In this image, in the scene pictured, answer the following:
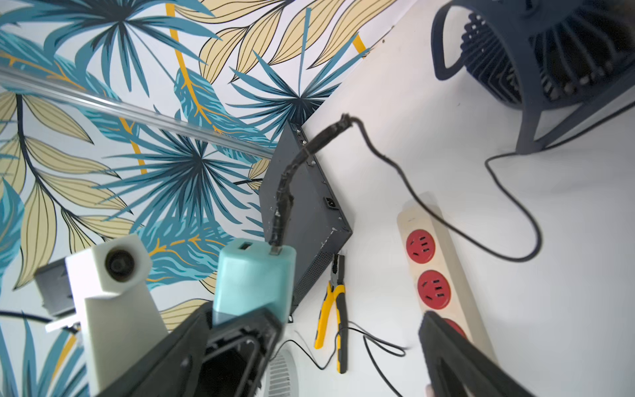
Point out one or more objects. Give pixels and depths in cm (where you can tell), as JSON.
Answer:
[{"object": "black taped cable", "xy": [282, 206]}, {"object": "power strip", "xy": [443, 237], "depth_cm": 25.6}, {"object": "teal plug adapter", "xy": [254, 278], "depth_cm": 11.6}]

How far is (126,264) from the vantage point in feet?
0.472

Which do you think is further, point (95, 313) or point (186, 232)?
point (186, 232)

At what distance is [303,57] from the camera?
1.687 feet

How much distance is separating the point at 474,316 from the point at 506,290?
0.038 m

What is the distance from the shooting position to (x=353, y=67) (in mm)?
522

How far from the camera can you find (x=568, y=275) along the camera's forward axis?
0.180 m

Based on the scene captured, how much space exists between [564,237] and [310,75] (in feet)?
1.741

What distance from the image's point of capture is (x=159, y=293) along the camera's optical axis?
623 mm

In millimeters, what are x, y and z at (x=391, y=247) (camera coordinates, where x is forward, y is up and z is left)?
(333, -73, -118)

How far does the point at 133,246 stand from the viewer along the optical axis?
5.85 inches

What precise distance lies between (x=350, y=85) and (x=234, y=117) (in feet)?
1.303

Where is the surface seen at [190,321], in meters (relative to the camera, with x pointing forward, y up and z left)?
(0.086, -0.045, 0.047)

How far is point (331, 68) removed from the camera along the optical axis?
53.7cm

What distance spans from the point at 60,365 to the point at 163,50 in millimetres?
706

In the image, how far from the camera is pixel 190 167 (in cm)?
75.0

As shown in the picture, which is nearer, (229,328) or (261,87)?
(229,328)

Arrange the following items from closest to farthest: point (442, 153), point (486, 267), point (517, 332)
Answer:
point (517, 332) → point (486, 267) → point (442, 153)
